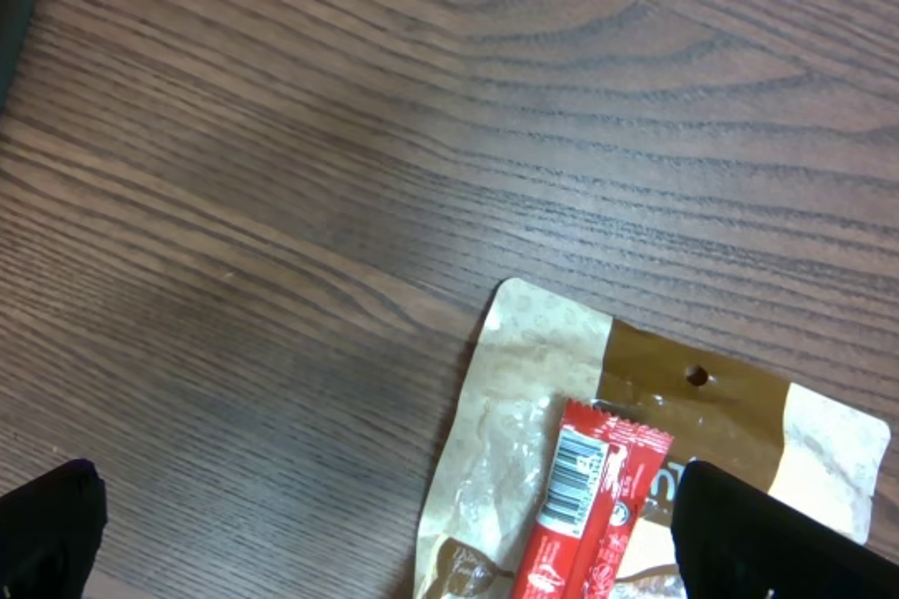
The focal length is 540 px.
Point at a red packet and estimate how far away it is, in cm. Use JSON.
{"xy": [610, 451], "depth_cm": 17.1}
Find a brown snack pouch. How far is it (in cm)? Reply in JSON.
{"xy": [803, 446], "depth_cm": 19.0}
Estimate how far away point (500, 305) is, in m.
0.198
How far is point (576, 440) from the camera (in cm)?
17.4
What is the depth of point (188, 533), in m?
0.218
